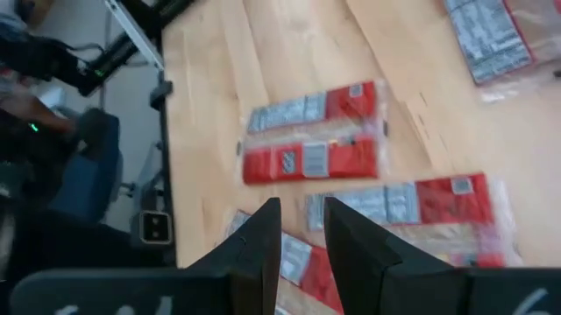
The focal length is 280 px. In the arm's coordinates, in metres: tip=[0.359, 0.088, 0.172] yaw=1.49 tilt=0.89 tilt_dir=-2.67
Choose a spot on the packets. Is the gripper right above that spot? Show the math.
Packets: pixel (312, 143)
Going straight down, the gripper lands at: (401, 241)
Gap right in the picture: about -0.073 m
Gap up in the picture: about 0.102 m
Picture right, in the arm's axes = (cos(yaw), sin(yaw)) = (cos(1.49), sin(1.49)) = (0.081, 0.997)
Picture up, in the arm's axes = (-sin(yaw), cos(yaw)) = (-0.997, 0.081)
Move = gap right * picture right + gap up * picture up = -0.073 * (0.081, 0.997) + 0.102 * (-0.997, 0.081) = (-0.108, -0.065) m
Goal = tip + move = (0.359, 0.088) + (-0.108, -0.065) = (0.251, 0.023) m
Length of the move = sqrt((-0.108)^2 + (-0.065)^2) = 0.126 m
Lined up (within 0.02 m)? 0.126 >= 0.02, so no
